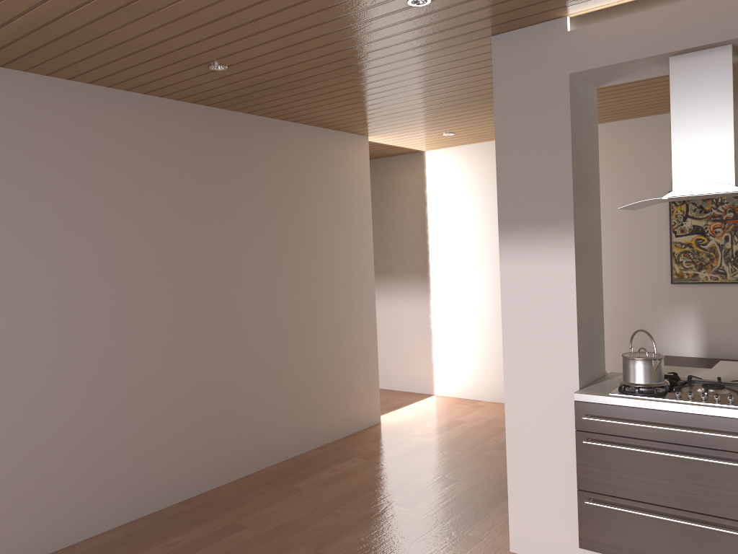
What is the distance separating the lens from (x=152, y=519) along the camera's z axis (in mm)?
4036

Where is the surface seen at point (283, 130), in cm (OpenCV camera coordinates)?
(-68, -117, 510)

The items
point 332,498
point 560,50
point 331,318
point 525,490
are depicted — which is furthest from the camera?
point 331,318

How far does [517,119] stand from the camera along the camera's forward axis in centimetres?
323

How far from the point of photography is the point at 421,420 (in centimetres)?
607

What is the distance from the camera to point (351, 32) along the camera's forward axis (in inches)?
124

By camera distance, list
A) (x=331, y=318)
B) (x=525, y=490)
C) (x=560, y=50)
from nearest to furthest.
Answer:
(x=560, y=50) → (x=525, y=490) → (x=331, y=318)

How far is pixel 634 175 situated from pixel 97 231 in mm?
4451

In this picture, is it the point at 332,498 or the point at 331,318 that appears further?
the point at 331,318

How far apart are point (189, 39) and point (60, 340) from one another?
185 cm

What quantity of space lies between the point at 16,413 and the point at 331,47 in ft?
8.54

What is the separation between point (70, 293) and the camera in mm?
3727

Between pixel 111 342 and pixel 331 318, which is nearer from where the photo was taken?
pixel 111 342

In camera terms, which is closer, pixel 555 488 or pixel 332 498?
pixel 555 488

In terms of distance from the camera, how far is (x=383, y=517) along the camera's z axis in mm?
3904

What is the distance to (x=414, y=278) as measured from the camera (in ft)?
23.6

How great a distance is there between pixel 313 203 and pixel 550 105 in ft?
8.64

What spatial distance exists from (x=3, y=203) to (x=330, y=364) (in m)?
2.89

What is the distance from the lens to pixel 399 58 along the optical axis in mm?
3589

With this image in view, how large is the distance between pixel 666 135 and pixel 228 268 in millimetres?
3869

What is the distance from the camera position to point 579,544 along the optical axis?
308 centimetres

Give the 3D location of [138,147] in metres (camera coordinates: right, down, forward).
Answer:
(-1.47, -0.83, 4.09)

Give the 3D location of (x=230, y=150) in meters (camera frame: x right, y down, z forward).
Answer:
(-1.01, -0.92, 4.67)
